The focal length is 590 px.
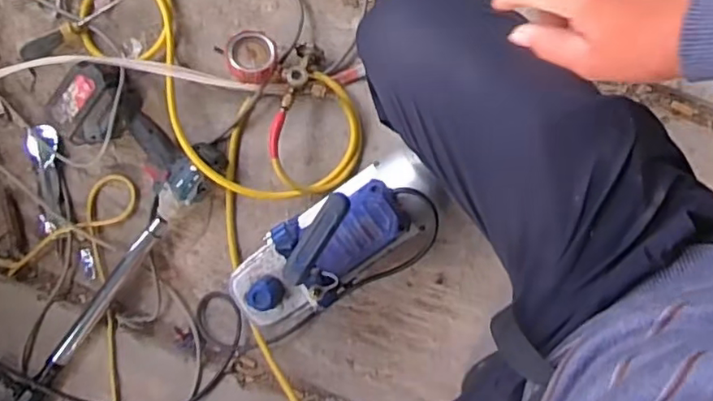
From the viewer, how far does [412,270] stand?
2.943ft

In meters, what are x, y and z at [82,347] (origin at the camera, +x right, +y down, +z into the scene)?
(-0.450, 0.241, 0.960)

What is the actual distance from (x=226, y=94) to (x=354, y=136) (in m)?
0.22

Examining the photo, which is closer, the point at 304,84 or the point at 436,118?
the point at 436,118

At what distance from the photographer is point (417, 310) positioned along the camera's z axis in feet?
2.96

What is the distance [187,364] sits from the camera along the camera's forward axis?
955 mm

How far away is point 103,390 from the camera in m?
0.96

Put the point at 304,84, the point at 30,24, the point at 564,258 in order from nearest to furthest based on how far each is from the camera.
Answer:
the point at 564,258, the point at 304,84, the point at 30,24

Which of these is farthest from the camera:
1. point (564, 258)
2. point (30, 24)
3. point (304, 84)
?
point (30, 24)

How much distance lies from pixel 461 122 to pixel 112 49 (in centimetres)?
63.6

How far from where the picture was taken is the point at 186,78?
2.880ft

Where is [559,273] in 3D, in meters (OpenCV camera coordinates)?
(0.185, 0.067, 0.532)

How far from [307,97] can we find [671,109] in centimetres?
52.7

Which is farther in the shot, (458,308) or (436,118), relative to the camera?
(458,308)

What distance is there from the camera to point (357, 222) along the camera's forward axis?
0.72 metres

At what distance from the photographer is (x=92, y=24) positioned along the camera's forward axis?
0.92m

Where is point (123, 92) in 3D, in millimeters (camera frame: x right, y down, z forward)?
(-351, -163, 880)

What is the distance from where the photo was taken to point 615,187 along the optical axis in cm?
50.6

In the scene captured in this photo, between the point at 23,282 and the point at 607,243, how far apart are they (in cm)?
92.1

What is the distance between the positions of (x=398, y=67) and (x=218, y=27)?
444 mm

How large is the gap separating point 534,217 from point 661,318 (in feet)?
0.53

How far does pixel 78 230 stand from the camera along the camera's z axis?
96.6 centimetres

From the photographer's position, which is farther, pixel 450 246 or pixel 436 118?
pixel 450 246
